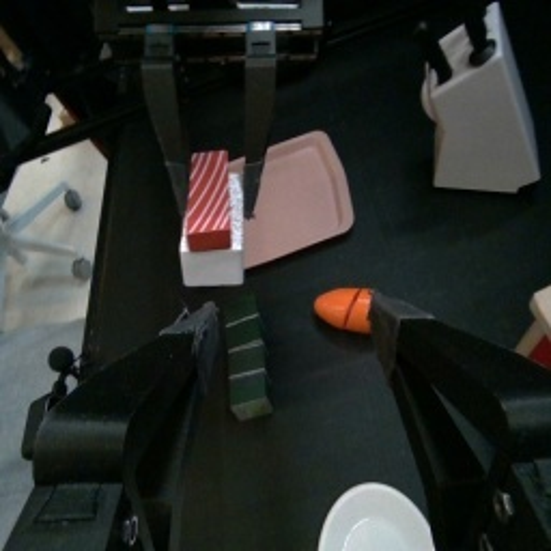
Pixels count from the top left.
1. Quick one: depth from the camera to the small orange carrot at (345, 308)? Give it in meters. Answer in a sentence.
The estimated depth of the small orange carrot at (345, 308) from the camera is 0.348 meters.
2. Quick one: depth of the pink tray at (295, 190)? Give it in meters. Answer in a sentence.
The estimated depth of the pink tray at (295, 190) from the camera is 0.473 meters.
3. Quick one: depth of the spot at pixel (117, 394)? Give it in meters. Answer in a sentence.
The estimated depth of the spot at pixel (117, 394) from the camera is 0.080 meters.
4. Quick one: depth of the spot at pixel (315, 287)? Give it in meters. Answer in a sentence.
The estimated depth of the spot at pixel (315, 287) from the camera is 0.403 meters.
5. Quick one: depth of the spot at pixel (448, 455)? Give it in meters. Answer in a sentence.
The estimated depth of the spot at pixel (448, 455) from the camera is 0.104 meters.
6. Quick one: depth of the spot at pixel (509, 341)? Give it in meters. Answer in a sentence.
The estimated depth of the spot at pixel (509, 341) from the camera is 0.332 meters.
